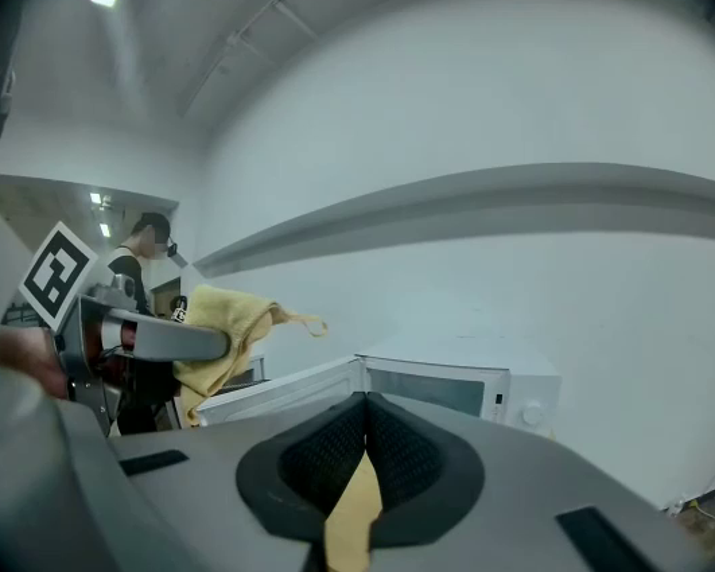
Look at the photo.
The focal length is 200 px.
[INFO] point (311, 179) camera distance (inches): 32.2
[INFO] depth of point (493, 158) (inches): 17.8
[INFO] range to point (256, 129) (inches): 46.8
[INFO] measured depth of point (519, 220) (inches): 21.3
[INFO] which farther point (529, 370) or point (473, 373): point (473, 373)
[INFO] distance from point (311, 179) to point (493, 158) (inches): 27.2
